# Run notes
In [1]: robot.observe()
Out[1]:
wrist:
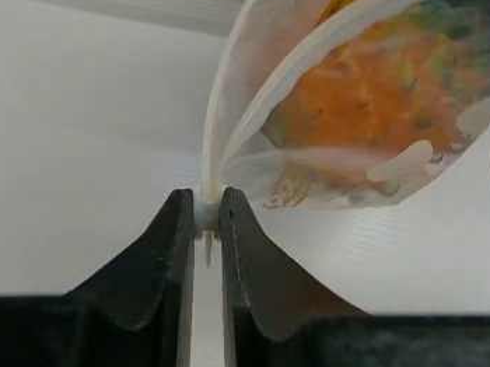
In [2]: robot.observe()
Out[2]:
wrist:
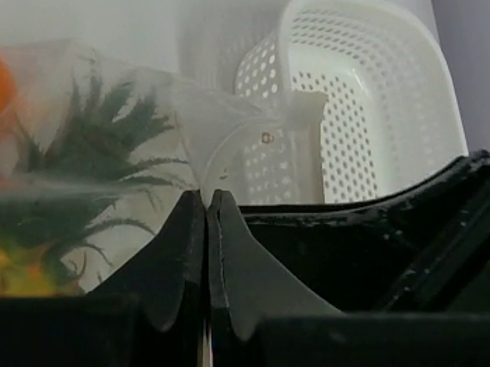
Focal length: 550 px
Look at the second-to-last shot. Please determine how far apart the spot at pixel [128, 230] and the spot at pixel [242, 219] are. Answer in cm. About 27.0cm apart.
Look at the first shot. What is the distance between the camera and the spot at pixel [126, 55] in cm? 42.6cm from the camera.
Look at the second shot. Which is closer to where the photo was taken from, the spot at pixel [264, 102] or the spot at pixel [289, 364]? Closer: the spot at pixel [289, 364]
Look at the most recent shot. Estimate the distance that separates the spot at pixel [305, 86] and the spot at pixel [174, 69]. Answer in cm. About 14.9cm, straight-line.
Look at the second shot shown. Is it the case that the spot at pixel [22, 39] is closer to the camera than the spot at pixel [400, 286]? nope
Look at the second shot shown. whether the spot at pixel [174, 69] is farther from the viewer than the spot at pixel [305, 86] nope
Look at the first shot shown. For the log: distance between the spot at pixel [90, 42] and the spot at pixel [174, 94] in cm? roughly 8.2cm
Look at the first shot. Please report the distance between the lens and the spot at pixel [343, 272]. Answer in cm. The camera is 39.5cm from the spot at pixel [343, 272].
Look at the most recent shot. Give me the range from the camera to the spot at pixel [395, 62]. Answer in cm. About 56.0cm from the camera.
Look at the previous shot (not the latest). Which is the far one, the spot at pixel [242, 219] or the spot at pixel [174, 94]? I think the spot at pixel [174, 94].
